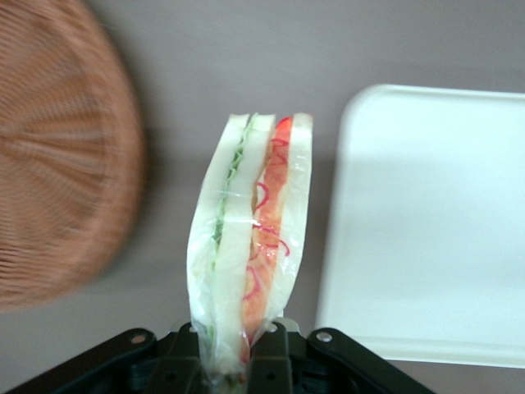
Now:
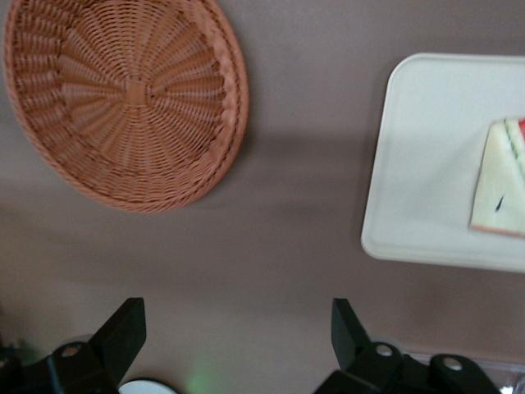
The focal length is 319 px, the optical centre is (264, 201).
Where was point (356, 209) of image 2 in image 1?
[311, 287]
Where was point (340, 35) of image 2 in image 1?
[276, 54]
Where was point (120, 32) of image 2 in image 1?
out of view
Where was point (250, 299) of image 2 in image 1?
out of view
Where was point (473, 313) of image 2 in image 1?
out of view
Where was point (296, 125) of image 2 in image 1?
hidden
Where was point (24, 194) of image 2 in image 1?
out of view
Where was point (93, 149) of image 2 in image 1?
out of view
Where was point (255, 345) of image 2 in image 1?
out of view
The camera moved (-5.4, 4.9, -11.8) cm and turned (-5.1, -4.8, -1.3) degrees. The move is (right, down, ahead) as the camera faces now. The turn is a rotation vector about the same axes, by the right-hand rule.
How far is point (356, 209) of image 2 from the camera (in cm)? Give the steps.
Same point in image 1: (311, 287)
Lens distortion: small
With the camera's turn undone = (311, 287) rotated by (5.1, 4.8, 1.3) degrees = (336, 260)
Parallax in y = 260 − 209 = 51 px
Pixels from centre = 260 − 201 = 59 px
Depth = (focal length × move down − pixels from centre × move ahead) ÷ parallax = (319 × 4.9 − 59 × (-11.8)) ÷ 51 = (1563.1 − (-696.2)) ÷ 51 = 2259.3 ÷ 51 = 44.3 cm
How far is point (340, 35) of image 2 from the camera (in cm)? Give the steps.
Same point in image 1: (276, 54)
Lens distortion: small
With the camera's turn undone = (276, 54) rotated by (5.1, 4.8, 1.3) degrees = (308, 17)
Parallax in x = 308 − 340 = -32 px
Pixels from centre = 308 − 264 = 44 px
Depth = (focal length × move right − pixels from centre × move ahead) ÷ parallax = (319 × (-5.4) − 44 × (-11.8)) ÷ (-32) = (-1722.6 − (-519.2)) ÷ (-32) = -1203.4 ÷ (-32) = 37.6 cm
